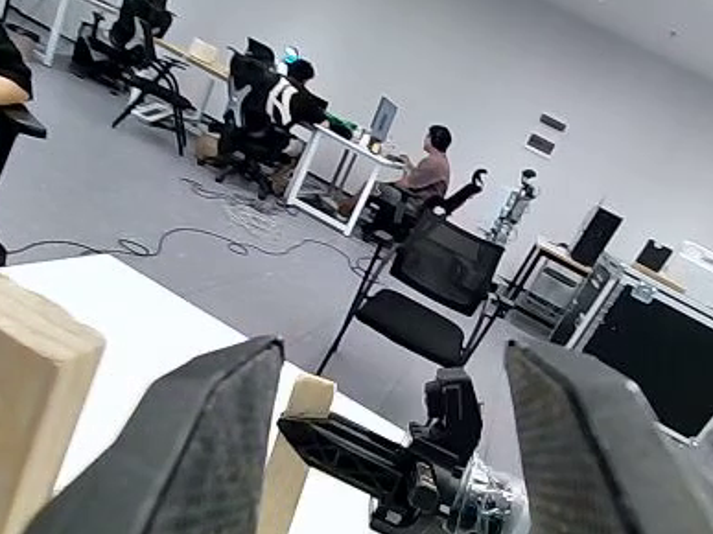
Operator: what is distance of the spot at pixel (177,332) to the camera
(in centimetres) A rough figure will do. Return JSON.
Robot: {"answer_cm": 67}
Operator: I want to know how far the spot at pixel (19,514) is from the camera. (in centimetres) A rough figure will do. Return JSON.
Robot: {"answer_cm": 14}
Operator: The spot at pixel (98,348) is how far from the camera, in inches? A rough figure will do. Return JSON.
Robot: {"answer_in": 6}
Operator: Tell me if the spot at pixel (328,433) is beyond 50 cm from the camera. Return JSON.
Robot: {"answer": false}
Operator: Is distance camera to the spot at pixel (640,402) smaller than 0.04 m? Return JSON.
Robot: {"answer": false}
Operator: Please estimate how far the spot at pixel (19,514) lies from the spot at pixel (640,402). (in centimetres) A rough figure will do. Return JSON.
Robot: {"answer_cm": 15}
